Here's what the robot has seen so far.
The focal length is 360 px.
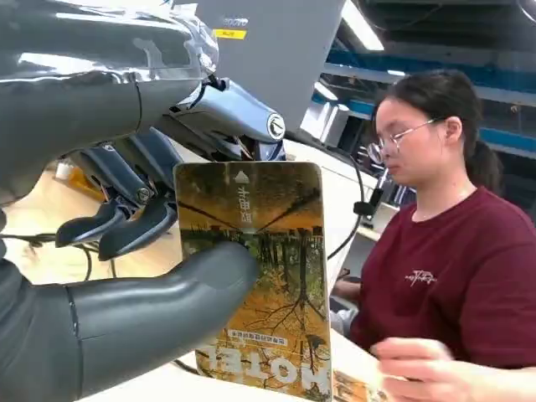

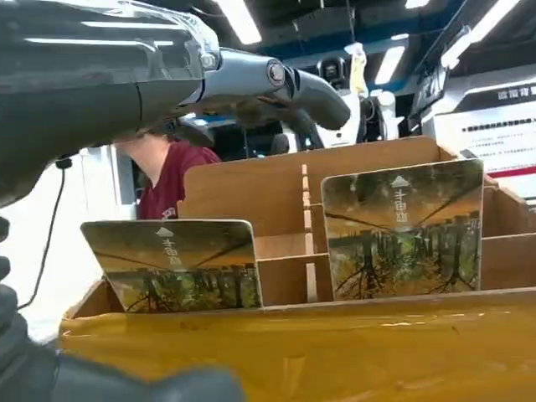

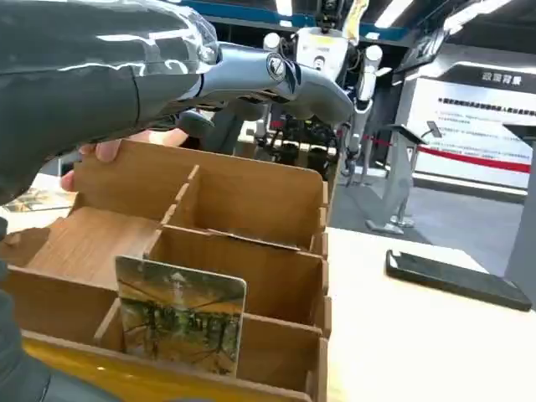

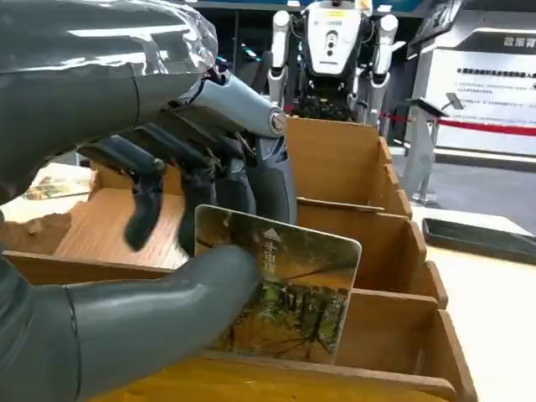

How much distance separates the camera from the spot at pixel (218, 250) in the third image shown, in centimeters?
18.0 centimeters.
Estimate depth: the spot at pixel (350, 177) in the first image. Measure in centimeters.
45.7 centimeters.
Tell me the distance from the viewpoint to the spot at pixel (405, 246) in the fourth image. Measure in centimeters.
15.8 centimeters.
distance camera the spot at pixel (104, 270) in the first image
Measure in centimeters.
43.9 centimeters.
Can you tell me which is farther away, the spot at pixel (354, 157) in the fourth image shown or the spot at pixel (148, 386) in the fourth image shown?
The spot at pixel (354, 157) in the fourth image shown.
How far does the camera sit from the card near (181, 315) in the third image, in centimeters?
12.1 centimeters.
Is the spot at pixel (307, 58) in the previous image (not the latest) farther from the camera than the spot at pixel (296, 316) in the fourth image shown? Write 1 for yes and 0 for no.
1
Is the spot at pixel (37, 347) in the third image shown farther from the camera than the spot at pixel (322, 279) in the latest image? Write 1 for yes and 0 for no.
1
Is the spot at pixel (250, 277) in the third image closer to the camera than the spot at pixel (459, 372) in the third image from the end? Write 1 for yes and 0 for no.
0
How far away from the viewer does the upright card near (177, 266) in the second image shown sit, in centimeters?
9.9 centimeters.
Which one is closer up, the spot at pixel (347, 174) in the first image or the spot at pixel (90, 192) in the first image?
The spot at pixel (347, 174) in the first image.
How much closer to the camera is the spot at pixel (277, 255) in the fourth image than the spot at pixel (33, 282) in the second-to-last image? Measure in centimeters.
4.6 centimeters.
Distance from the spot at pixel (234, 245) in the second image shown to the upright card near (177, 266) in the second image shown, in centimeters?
1.9 centimeters.
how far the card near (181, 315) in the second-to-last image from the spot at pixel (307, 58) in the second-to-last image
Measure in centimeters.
197.0 centimeters.
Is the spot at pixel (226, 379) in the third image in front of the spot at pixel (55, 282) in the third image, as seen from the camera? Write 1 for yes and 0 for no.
1
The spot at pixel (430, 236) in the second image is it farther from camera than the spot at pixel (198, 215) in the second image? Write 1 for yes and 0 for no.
0
